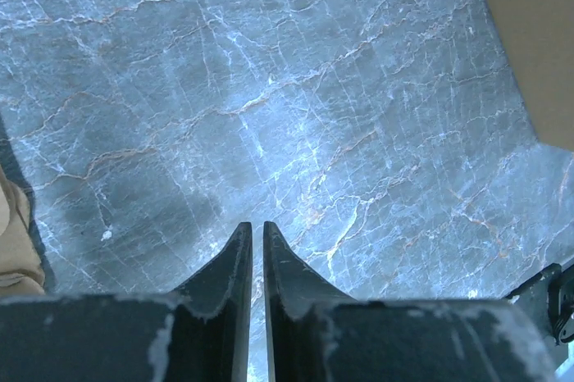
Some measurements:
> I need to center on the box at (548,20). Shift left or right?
Right
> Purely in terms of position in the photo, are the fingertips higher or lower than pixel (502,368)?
Higher
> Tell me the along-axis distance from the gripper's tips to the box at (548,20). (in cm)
14.7 cm
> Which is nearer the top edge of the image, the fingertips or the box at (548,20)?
The box at (548,20)
